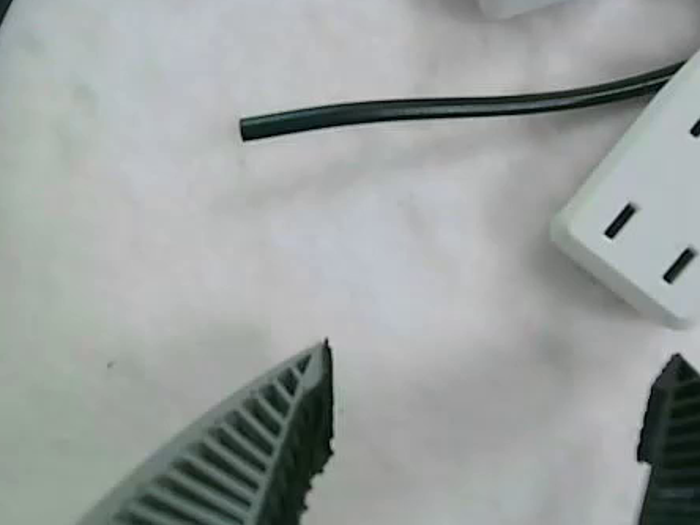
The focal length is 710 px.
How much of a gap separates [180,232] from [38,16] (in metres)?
0.061

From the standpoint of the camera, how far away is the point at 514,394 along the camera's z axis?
135 millimetres

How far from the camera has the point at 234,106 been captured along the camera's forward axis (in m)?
0.151

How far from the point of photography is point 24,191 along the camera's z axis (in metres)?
0.154

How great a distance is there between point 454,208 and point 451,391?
0.036m

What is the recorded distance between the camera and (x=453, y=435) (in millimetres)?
136

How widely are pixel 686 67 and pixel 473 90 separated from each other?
0.040 meters

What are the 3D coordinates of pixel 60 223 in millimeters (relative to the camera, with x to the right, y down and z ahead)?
(-61, -8, 152)

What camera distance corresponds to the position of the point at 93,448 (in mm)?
144

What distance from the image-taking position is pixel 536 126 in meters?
0.142

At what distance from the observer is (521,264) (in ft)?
0.455

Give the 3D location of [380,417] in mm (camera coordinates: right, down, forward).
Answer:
(6, 30, 138)

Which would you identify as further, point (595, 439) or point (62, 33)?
point (62, 33)

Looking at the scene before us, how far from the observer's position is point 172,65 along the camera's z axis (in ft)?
0.507

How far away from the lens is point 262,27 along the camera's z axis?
15.3 centimetres

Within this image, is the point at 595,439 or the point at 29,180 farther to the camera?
the point at 29,180

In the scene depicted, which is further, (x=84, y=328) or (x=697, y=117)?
(x=84, y=328)

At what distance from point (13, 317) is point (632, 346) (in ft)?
0.407

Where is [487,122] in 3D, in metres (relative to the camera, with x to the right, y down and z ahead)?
(0.028, -0.029, 0.144)

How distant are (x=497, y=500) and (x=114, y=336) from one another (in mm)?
82

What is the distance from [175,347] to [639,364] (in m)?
0.090
